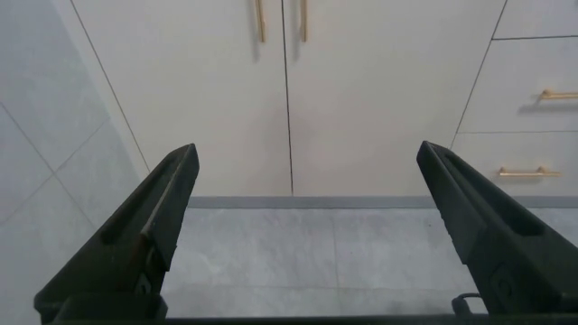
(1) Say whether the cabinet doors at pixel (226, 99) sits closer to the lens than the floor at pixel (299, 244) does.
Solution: yes
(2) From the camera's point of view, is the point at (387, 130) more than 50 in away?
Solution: no
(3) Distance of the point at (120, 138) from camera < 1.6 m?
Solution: yes
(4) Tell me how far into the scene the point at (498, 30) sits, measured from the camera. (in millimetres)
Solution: Estimated at 571 mm.
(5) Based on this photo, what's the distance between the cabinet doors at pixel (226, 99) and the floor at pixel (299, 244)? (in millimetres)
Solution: That's roughly 489 mm.
